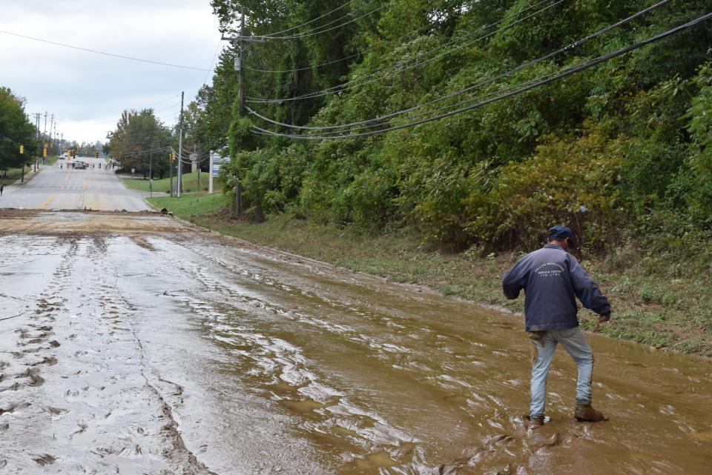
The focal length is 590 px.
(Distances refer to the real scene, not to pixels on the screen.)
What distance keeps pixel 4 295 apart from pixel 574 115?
50.8ft

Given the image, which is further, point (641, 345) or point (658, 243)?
point (658, 243)

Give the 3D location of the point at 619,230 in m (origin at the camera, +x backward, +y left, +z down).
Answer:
(-13.80, -6.12, -0.15)

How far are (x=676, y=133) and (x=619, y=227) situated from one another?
8.10ft

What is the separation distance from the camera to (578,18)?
63.5 ft

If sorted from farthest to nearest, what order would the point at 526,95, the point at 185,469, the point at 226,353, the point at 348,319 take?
the point at 526,95
the point at 348,319
the point at 226,353
the point at 185,469

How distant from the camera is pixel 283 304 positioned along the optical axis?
11320 millimetres

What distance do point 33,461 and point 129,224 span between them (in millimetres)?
30867

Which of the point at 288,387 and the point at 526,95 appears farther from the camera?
the point at 526,95

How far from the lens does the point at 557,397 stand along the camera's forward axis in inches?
247

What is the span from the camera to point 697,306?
1003 centimetres

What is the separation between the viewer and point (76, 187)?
7700 centimetres

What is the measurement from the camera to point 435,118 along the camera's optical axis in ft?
54.2

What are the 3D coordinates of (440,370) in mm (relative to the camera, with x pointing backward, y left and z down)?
(-7191, -1027, 1605)

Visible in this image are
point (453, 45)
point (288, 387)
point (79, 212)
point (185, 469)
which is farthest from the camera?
point (79, 212)

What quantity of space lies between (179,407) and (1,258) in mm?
13359

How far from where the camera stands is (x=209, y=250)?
2170 centimetres

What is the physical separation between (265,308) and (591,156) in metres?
9.19

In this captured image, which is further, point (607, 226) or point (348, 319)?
point (607, 226)

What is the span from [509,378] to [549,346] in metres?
1.41

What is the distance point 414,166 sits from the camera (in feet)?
67.7

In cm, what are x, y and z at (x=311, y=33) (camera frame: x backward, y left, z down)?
(-3738, 277, -1281)

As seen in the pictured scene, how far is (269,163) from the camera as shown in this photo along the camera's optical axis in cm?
3609
